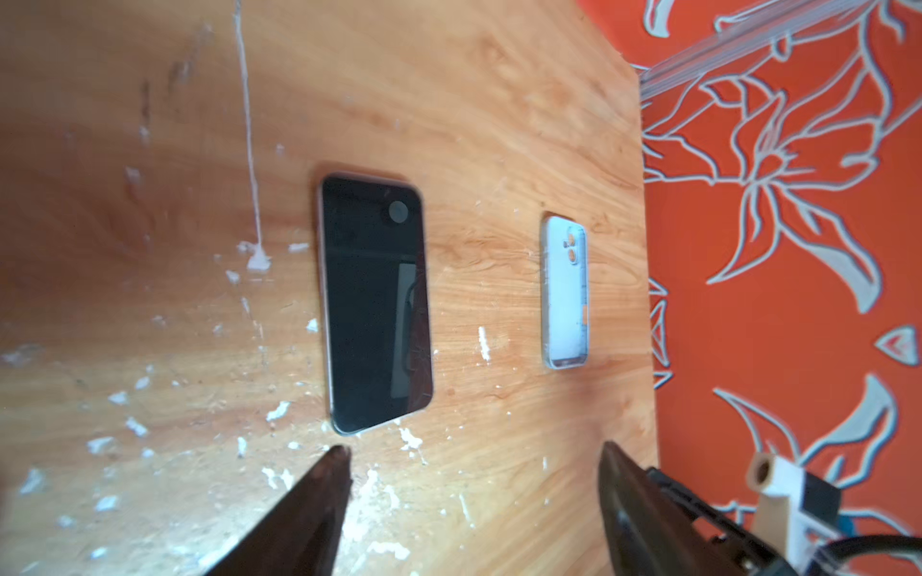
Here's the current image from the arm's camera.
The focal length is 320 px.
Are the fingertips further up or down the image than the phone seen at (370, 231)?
down
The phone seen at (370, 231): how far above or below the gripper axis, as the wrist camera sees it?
up: 19 millimeters
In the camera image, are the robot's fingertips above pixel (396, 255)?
no
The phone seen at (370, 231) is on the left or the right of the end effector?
left
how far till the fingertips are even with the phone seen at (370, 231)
138 millimeters
